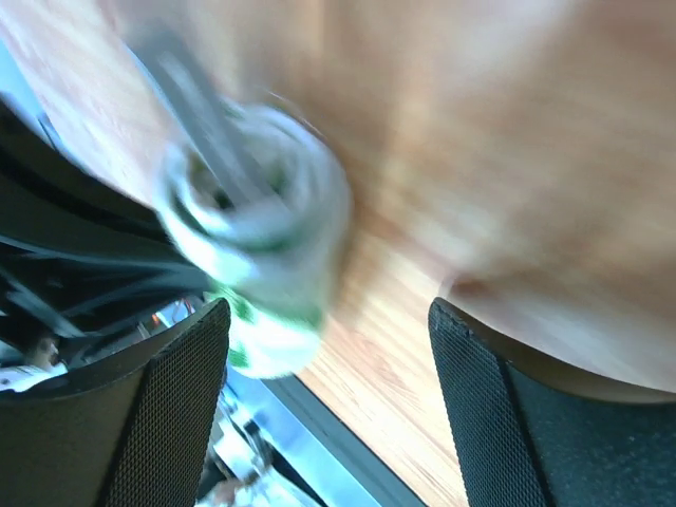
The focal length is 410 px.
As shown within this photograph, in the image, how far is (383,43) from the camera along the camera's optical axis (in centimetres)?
10.6

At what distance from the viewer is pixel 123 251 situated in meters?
0.161

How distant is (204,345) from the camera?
0.118 metres

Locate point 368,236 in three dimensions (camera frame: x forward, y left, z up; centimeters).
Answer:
(16.4, -1.4, 0.6)

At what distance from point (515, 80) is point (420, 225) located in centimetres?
5.8

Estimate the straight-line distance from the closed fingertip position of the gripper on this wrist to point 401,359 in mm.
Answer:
77

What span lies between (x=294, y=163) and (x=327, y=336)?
0.151 meters

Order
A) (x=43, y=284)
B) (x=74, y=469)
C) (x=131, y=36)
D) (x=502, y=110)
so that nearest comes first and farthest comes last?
1. (x=74, y=469)
2. (x=502, y=110)
3. (x=43, y=284)
4. (x=131, y=36)

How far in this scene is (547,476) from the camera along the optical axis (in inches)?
2.73

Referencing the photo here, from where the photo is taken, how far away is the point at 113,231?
0.162 meters

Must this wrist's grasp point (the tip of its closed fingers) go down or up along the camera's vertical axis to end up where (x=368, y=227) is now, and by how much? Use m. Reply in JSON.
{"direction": "up", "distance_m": 0.030}

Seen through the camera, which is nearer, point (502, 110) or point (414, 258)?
point (502, 110)

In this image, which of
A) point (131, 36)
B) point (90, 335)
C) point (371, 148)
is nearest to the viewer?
point (371, 148)

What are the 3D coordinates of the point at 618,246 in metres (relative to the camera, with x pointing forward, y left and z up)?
(0.093, -0.065, 0.001)

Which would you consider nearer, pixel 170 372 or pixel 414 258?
pixel 170 372

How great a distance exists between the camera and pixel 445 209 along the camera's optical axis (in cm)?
12.5

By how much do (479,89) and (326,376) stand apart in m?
0.264

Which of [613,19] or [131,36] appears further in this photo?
[131,36]

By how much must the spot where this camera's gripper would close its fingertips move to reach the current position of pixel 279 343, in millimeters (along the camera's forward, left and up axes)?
(27, 22, -19)

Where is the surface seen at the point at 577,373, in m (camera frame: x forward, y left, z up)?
(0.081, -0.049, -0.024)

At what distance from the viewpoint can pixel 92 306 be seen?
175 mm

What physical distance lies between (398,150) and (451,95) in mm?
27

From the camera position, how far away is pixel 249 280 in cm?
13.7

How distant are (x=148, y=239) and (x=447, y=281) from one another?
0.124 m

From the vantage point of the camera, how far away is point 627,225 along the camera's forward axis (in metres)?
0.089

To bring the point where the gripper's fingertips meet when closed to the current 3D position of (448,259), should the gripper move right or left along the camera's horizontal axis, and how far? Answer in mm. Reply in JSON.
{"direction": "right", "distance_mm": 40}

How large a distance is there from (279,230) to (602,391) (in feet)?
0.312
